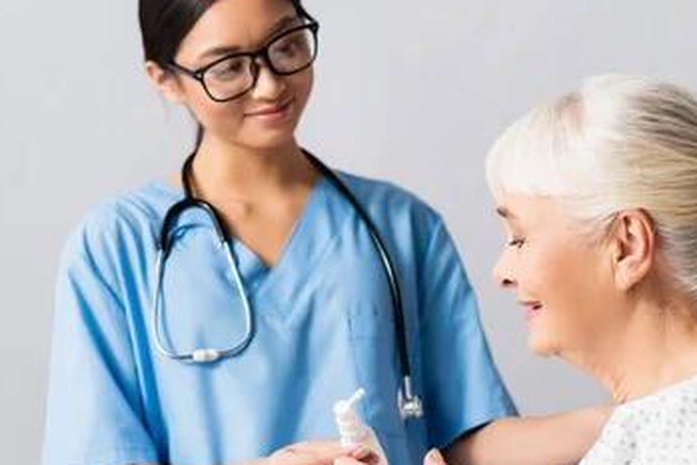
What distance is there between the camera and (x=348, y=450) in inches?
56.7

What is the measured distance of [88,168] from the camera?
2.64 m

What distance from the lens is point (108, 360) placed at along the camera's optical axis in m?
1.67

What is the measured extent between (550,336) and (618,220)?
123 mm

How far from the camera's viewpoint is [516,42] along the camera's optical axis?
2.65 m

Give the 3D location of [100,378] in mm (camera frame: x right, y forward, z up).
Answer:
(-266, 1652, -157)

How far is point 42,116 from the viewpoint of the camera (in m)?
2.62

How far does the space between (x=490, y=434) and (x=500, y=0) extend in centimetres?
109

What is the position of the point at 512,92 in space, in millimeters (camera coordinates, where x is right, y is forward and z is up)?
(279, 2656, 239)

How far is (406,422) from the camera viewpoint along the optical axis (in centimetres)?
169

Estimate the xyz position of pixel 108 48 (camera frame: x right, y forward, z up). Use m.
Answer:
(-0.41, 2.63, 0.31)

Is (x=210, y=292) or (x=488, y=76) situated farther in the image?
(x=488, y=76)

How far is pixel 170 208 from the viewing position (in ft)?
5.61

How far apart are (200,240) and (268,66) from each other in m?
0.21

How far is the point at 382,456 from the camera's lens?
1462mm

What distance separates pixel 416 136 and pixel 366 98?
107 mm

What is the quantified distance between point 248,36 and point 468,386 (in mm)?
468

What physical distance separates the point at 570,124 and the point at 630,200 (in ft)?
0.27

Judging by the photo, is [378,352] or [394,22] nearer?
[378,352]

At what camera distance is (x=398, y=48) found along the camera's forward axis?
2.64 meters

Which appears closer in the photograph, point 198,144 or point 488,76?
point 198,144
